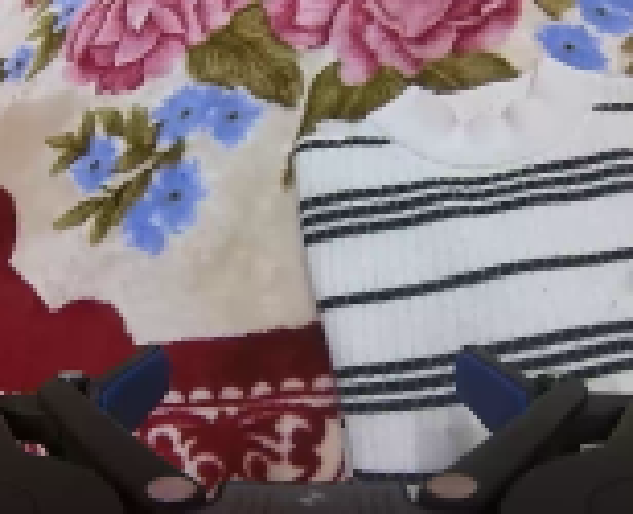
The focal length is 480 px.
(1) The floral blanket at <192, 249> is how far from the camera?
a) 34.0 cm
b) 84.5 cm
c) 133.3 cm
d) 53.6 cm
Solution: a
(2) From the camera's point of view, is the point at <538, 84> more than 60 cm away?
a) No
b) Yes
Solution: a
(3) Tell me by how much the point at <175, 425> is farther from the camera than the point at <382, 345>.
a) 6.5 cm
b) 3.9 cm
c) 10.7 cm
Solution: a
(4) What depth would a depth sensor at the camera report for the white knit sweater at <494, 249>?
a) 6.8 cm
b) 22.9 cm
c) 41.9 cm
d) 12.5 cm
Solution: b
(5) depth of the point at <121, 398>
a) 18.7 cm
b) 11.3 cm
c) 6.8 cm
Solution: b
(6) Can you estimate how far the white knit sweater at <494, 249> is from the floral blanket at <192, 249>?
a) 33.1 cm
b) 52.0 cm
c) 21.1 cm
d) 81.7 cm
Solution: c
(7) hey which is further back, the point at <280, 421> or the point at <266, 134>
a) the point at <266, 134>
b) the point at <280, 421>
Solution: a
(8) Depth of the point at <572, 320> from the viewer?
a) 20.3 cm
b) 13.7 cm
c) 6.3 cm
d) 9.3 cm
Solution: a
